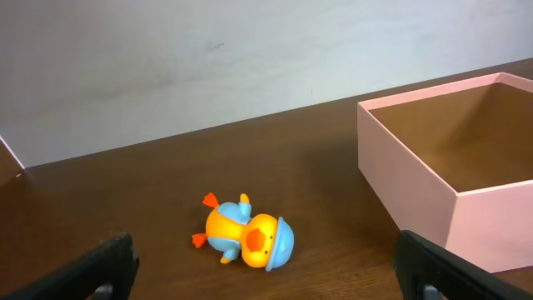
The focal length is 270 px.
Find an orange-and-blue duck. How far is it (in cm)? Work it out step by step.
Pixel: (258, 237)
Edges: (206, 220), (292, 245)
Size in pixels = √((292 - 206)² + (245 - 220)²) = 90 px
Actual size ≈ 9.6 cm
Depth = focal length · actual size / size in pixels = 270 · 9.6 / 90 = 28.8 cm
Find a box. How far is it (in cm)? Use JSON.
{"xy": [445, 133], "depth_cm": 36.4}
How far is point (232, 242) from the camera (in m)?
0.28
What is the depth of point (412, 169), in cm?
23.5
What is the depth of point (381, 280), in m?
0.24
